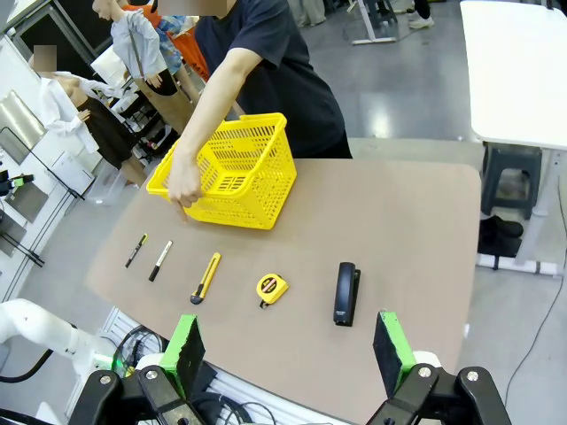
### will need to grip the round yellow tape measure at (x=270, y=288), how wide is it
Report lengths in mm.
Approximately 62 mm

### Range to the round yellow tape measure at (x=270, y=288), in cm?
Approximately 67.6 cm

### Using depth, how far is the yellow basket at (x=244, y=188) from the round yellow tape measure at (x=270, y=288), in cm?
Approximately 21.8 cm

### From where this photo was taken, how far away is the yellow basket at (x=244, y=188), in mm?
Approximately 639 mm

